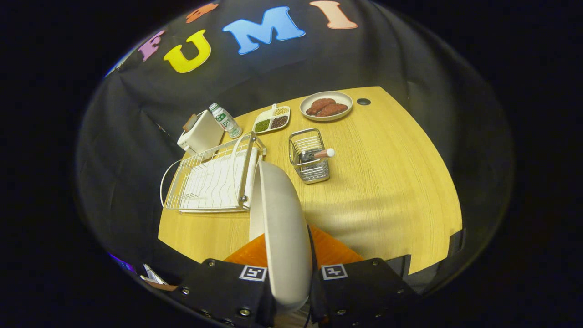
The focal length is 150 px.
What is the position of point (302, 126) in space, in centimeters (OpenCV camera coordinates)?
(2.3, -16.8, 48.7)

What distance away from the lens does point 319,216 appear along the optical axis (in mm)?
300

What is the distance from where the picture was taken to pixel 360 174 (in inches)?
12.83

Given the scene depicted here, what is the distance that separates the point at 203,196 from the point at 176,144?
2.637 ft

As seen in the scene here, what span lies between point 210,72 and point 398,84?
3.344ft

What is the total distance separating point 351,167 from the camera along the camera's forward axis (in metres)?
0.345

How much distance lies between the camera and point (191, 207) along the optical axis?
433mm

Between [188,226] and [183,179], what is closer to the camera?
[188,226]

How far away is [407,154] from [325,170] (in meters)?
0.229

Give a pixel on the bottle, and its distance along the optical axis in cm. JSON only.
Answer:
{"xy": [225, 120], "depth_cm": 50.8}

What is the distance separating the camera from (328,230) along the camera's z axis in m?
0.275

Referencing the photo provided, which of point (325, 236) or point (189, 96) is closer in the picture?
point (325, 236)

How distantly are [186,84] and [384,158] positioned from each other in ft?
3.218

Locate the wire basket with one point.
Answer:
(309, 165)

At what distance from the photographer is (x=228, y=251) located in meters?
0.304

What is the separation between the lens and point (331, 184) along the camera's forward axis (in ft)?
1.105

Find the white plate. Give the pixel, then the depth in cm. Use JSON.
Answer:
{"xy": [280, 228], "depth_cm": 8.4}

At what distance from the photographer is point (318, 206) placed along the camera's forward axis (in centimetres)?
31.5

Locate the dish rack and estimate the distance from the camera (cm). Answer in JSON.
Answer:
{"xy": [207, 182], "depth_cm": 47.0}

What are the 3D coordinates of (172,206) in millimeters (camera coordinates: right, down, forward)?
(-536, 182, 462)

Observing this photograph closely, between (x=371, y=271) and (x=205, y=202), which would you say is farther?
(x=205, y=202)
